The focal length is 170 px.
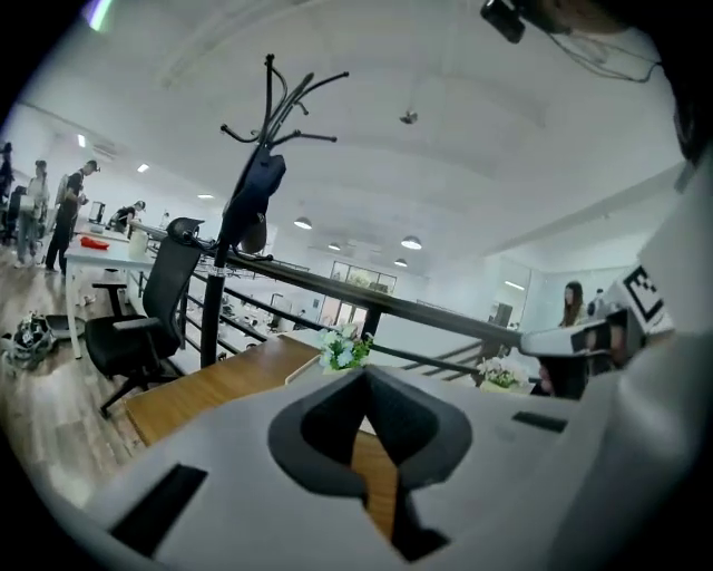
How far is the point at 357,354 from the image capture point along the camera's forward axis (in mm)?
398

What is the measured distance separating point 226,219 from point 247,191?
0.08 meters

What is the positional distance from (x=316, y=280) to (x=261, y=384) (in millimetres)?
484

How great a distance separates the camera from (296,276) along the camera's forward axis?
29.98 inches

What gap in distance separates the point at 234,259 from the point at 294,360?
0.71 metres

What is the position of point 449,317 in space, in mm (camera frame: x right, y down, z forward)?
(390, 136, 664)

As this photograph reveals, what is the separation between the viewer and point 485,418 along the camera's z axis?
0.04 metres

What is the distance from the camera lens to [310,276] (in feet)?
2.50

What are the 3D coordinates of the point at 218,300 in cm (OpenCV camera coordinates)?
(-37.6, 4.1, 37.7)

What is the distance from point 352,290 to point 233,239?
19.04 inches

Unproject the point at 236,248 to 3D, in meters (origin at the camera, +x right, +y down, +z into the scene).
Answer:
(-0.323, -0.100, 0.386)

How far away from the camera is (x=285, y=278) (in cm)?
77.4

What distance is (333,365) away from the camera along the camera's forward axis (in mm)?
369

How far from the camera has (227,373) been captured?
33.8cm

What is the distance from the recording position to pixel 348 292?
0.72 metres

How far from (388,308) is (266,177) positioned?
614mm

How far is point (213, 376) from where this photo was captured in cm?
30.3
